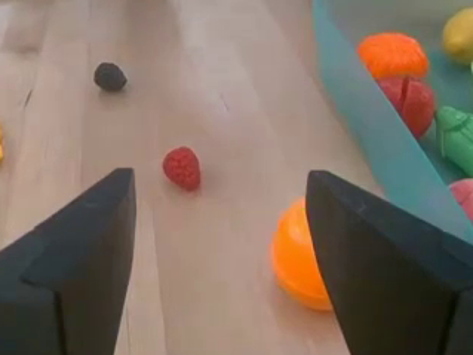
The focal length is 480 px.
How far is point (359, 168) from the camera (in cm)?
31.2
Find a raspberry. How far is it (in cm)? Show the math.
Position in the image: (180, 162)
Endpoints: (181, 147), (181, 187)
Span in the image = 187 − 147 = 40 px
Physical span ≈ 2.6 cm
Distance = focal length × physical span ÷ span in the image = 480 × 2.6 ÷ 40 = 31.2 cm
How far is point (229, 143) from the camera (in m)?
0.346
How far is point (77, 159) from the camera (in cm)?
35.3
